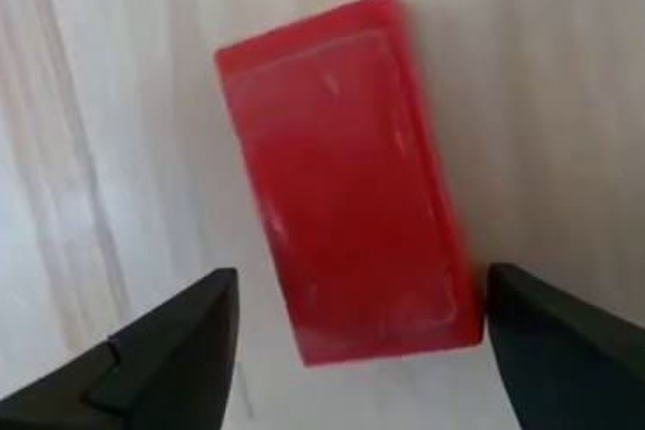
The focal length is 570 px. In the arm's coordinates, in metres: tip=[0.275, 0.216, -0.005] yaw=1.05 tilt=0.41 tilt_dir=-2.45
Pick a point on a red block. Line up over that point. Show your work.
Red block: at (348, 180)
Where the gripper would land: (370, 292)
Error right in the picture ~ 0.000 m
Error up in the picture ~ 0.024 m
Picture right, in the arm's axes = (cos(yaw), sin(yaw)) = (cos(1.05), sin(1.05)) = (0.498, 0.867)
Picture up, in the arm's axes = (-sin(yaw), cos(yaw)) = (-0.867, 0.498)
Move = error right * picture right + error up * picture up = 0.000 * (0.498, 0.867) + 0.024 * (-0.867, 0.498) = (-0.021, 0.012) m
Goal = tip + move = (0.275, 0.216) + (-0.021, 0.012) = (0.254, 0.228) m
Distance to move = sqrt((-0.021)**2 + 0.012**2) = 0.024 m
Lined up before moving (within 0.02 m)? 0.024 >= 0.02, so no
